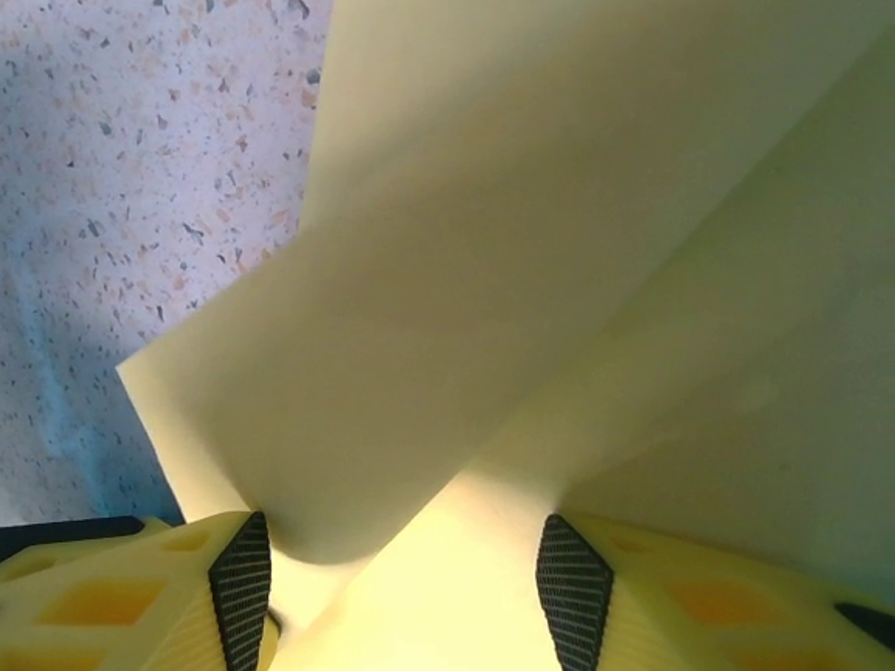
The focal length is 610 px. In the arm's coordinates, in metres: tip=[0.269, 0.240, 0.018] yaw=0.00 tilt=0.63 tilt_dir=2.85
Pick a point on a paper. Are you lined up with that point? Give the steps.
Paper: at (554, 219)
Spot straight below the gripper: (451, 503)
Gap right in the picture ≈ 0.016 m
Gap up in the picture ≈ 0.049 m
Picture right, in the arm's axes = (cos(yaw), sin(yaw)) = (cos(0.00), sin(0.00)) = (1.000, 0.000)
Picture up, in the arm's axes = (-sin(yaw), cos(yaw)) = (0.000, 1.000)
Move = gap right * picture right + gap up * picture up = 0.016 * (1.000, 0.000) + 0.049 * (0.000, 1.000) = (0.016, 0.049) m
Target = tip + move = (0.269, 0.240) + (0.016, 0.049) = (0.285, 0.289) m
Length of the move = sqrt(0.016^2 + 0.049^2) = 0.052 m
Lined up (within 0.02 m)? 0.052 >= 0.02, so no
